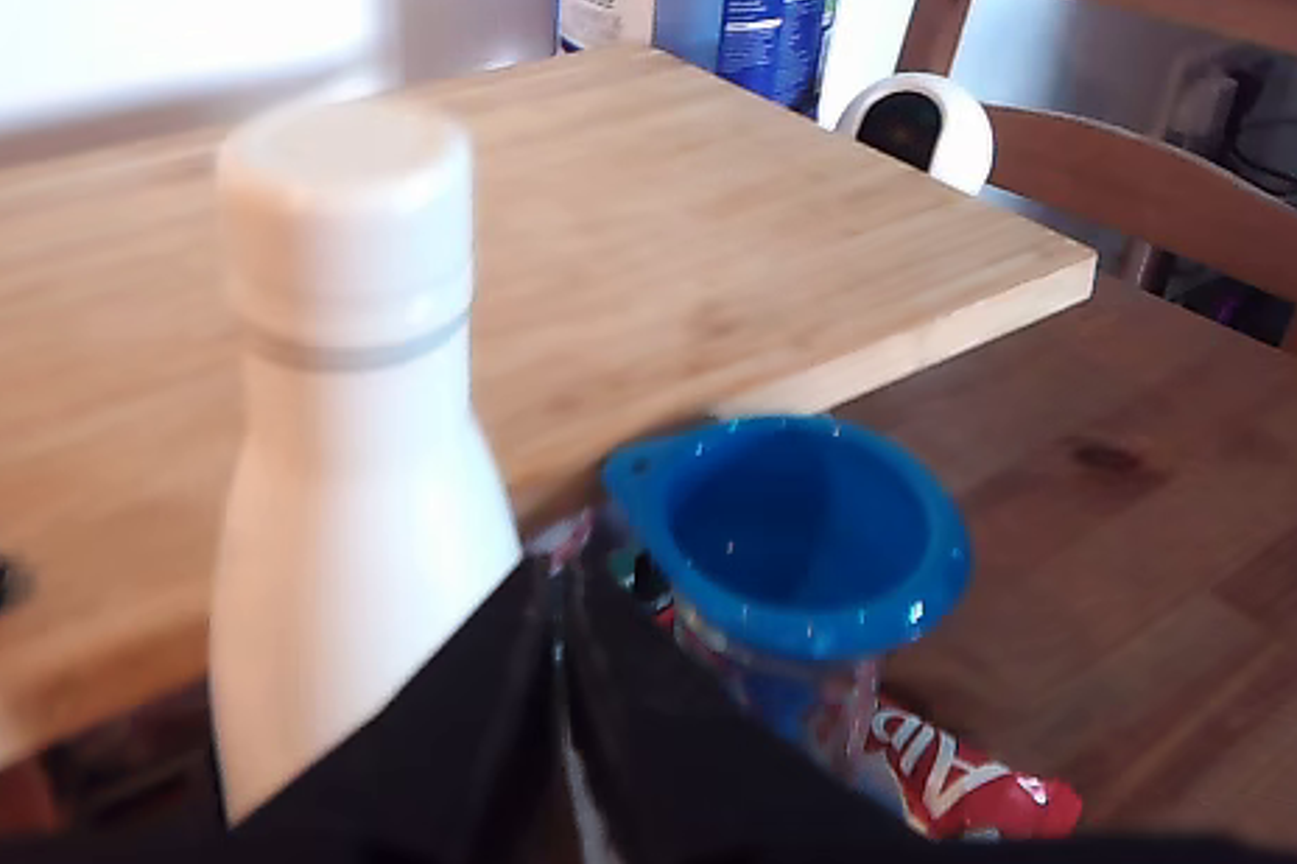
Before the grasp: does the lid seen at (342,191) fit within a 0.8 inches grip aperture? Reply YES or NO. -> NO
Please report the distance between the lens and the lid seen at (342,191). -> I'd say 7.6 inches.
